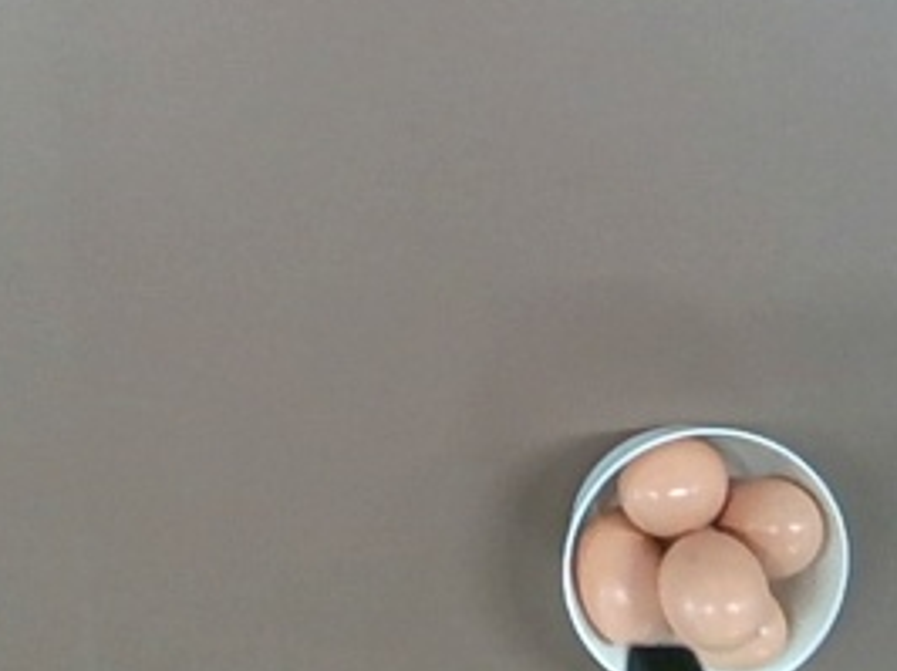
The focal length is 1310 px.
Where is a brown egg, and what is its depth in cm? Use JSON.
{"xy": [770, 514], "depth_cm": 53.4}
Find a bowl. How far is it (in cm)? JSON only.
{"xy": [814, 595], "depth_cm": 54.2}
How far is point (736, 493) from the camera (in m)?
0.547
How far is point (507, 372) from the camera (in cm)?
57.1
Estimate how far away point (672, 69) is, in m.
0.556
